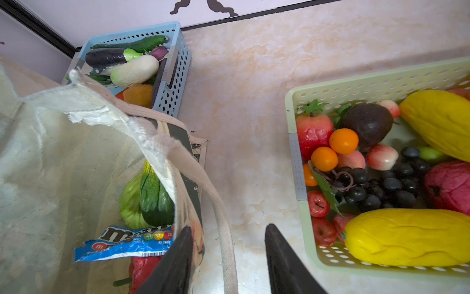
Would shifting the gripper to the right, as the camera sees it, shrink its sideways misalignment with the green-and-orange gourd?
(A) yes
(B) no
B
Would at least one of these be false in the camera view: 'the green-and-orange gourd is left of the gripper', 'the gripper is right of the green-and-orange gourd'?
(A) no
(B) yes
A
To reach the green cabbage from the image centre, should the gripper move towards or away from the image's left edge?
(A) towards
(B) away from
A
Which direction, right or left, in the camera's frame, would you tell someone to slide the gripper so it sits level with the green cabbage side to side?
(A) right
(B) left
B
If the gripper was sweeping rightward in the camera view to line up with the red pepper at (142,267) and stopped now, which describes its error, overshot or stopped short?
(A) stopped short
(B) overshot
B
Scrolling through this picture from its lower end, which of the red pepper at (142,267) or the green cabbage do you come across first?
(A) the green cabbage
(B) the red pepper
B
